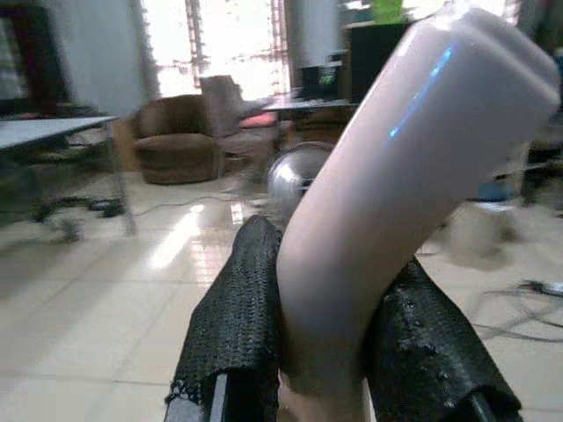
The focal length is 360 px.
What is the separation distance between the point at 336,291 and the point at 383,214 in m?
0.016

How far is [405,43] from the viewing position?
67mm

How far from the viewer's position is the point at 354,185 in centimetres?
6.3

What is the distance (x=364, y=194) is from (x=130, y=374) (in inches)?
46.05

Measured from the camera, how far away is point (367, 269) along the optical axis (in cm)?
6.3

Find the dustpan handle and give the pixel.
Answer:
(397, 185)

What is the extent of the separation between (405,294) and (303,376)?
0.030m

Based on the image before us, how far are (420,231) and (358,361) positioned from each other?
0.097 feet

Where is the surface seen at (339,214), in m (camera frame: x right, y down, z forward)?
(0.010, 0.001, 0.063)

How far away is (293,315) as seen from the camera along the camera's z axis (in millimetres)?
70

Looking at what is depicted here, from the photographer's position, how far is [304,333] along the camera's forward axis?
7.0 cm

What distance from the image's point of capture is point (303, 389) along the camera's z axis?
3.08 inches

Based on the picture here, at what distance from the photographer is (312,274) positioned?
6.6cm

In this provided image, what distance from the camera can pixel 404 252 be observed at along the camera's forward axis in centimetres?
6.4

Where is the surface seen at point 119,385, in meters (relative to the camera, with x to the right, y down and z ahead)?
(-0.459, 0.496, 1.000)
